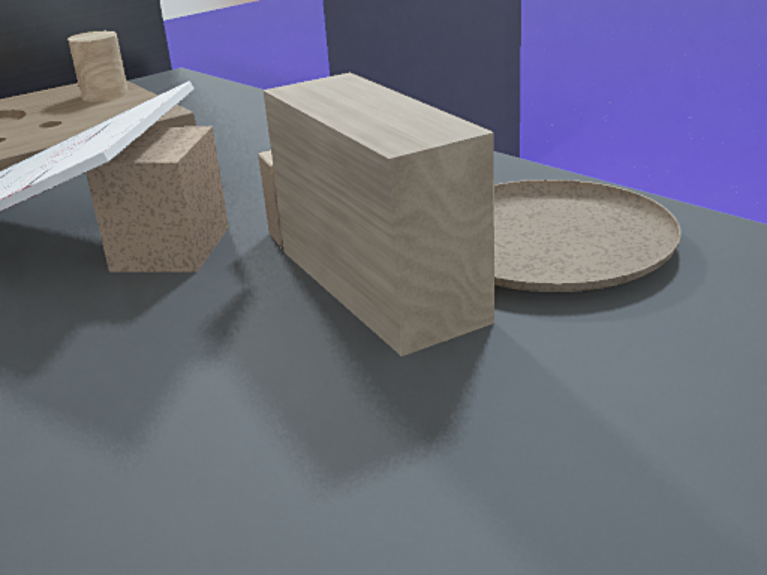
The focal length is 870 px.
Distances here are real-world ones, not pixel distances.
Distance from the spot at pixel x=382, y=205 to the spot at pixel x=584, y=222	19 centimeters
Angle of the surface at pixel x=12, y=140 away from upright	89 deg
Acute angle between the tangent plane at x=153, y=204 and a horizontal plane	90 deg
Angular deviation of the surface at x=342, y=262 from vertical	0 deg
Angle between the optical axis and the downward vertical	62 deg
